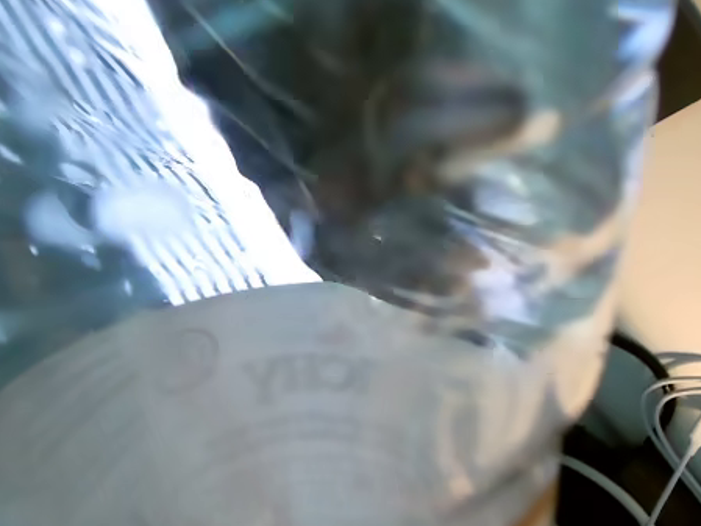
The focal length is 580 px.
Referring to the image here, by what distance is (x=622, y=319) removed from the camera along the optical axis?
29.1cm

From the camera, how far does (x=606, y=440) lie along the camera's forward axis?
346mm

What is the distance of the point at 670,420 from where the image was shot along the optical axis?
29.8 centimetres

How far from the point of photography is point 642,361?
0.293 m

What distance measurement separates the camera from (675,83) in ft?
0.699

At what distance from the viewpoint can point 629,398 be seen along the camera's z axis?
0.311 meters

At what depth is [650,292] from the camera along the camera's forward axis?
10.66 inches
